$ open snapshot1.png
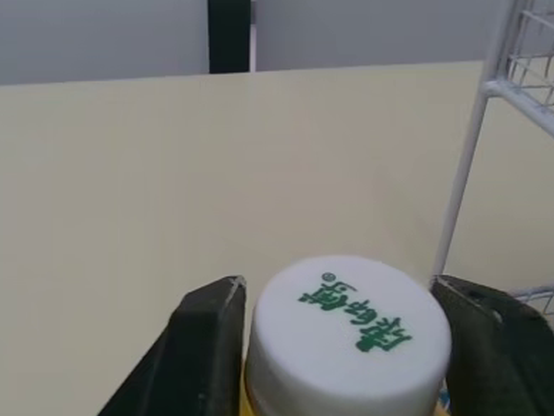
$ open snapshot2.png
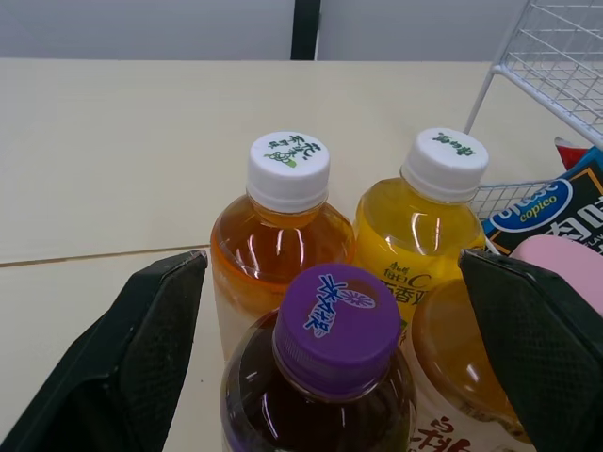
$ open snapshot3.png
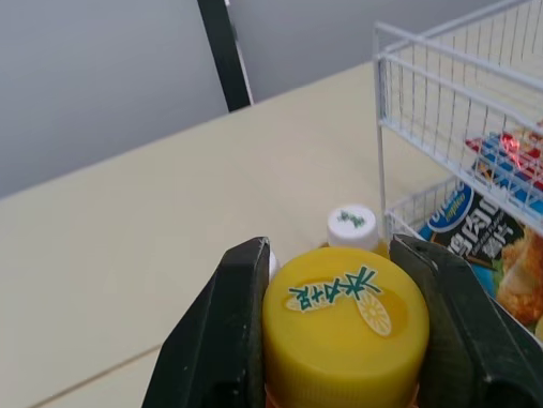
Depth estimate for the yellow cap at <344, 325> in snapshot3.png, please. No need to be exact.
72 mm

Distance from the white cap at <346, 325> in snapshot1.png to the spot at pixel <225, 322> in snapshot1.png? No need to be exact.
17 mm

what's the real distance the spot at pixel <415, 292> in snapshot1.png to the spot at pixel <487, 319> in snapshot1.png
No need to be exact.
11 mm

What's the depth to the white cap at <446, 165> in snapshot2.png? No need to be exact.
135 mm

